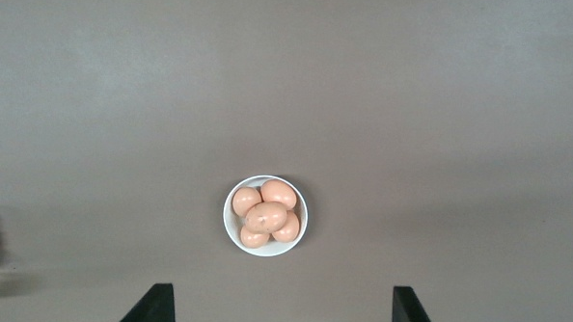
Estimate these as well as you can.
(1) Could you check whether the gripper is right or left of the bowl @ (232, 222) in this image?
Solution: Right.
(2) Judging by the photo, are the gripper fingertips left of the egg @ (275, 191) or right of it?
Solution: Right.
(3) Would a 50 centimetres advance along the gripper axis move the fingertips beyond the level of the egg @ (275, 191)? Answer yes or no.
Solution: Yes.
